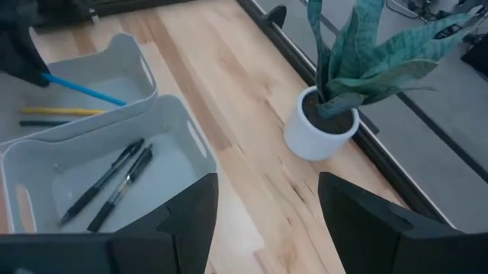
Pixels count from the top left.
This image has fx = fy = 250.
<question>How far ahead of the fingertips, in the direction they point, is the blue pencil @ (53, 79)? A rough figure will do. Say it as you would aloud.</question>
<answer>Twenty-two centimetres</answer>
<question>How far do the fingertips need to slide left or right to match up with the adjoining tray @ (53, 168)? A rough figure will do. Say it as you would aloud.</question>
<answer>Left: twenty-five centimetres</answer>
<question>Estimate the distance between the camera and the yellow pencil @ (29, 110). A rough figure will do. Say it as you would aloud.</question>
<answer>Thirty-six centimetres</answer>
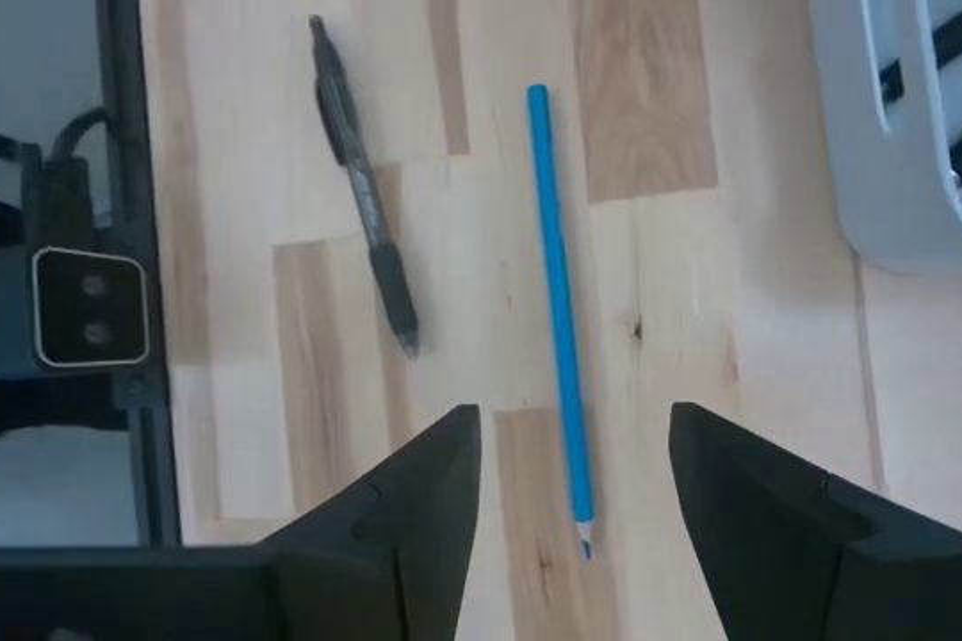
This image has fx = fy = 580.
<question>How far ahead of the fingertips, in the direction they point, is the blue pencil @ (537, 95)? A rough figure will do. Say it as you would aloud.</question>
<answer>Fourteen centimetres</answer>
